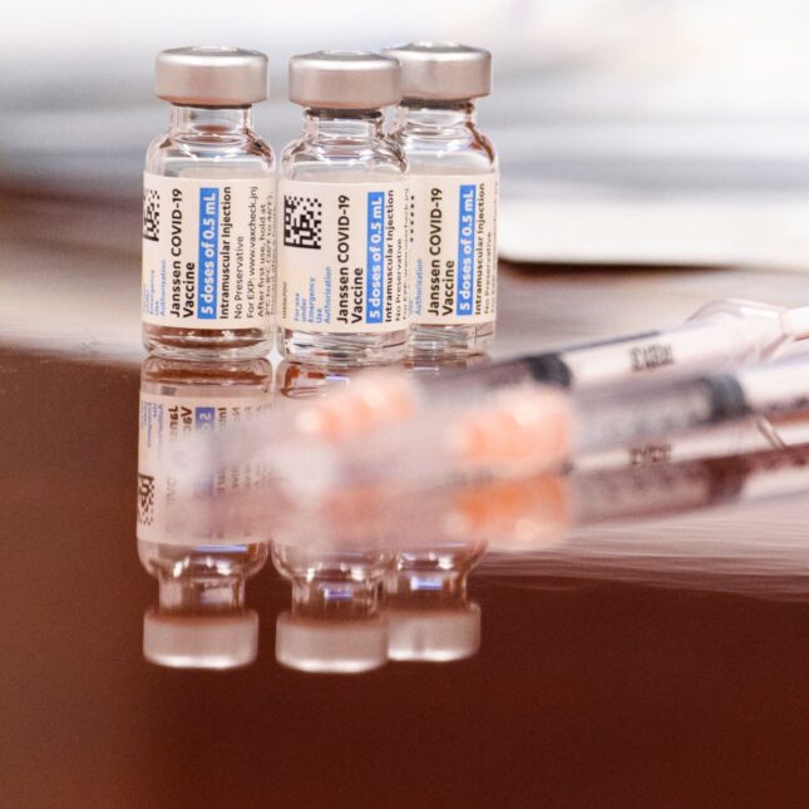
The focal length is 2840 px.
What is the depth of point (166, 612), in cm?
26.4
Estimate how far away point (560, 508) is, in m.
0.291
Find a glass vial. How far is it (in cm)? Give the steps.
Location: (343, 215)
Endpoints: (343, 54), (345, 365)
Apparent size = √((345 − 343)² + (365 − 54)²) = 311 px
Real size ≈ 3.7 cm
Depth = focal length × real size / apparent size = 2840 × 3.7 / 311 = 33.8 cm
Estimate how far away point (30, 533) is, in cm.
28.2
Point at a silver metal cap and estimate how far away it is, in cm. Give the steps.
Location: (211, 75)
Endpoints: (154, 74), (266, 78)
Apparent size = √((266 − 154)² + (78 − 74)²) = 112 px
Real size ≈ 1.3 cm
Depth = focal length × real size / apparent size = 2840 × 1.3 / 112 = 33.0 cm
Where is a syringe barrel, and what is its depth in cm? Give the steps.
Location: (654, 410)
Endpoints: (575, 424), (744, 395)
Apparent size = √((744 − 575)² + (424 − 395)²) = 171 px
Real size ≈ 1.9 cm
Depth = focal length × real size / apparent size = 2840 × 1.9 / 171 = 31.6 cm
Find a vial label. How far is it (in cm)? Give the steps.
Location: (207, 252)
Endpoints: (205, 179), (211, 327)
Apparent size = √((211 − 205)² + (327 − 179)²) = 148 px
Real size ≈ 1.8 cm
Depth = focal length × real size / apparent size = 2840 × 1.8 / 148 = 34.5 cm
